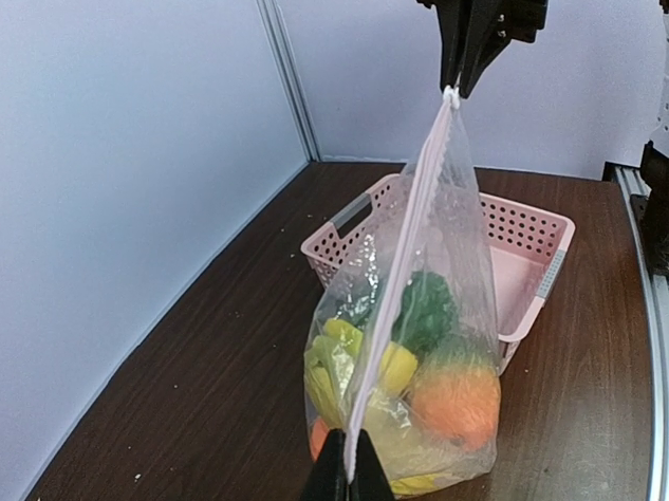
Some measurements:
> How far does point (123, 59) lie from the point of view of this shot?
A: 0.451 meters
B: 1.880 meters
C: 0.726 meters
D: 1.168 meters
A: 0.451 meters
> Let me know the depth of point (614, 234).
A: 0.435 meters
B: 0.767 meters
A: 0.435 meters
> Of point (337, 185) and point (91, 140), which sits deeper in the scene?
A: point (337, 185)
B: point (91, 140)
A: point (337, 185)
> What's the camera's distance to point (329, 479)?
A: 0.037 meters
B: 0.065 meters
B: 0.065 meters
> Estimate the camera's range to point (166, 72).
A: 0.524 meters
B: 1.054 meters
A: 0.524 meters
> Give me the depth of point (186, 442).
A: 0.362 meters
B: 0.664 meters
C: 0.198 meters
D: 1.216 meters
A: 0.362 meters
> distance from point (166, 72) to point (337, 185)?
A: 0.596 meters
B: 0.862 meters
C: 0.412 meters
C: 0.412 meters
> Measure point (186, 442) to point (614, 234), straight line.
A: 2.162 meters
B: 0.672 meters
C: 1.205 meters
B: 0.672 meters
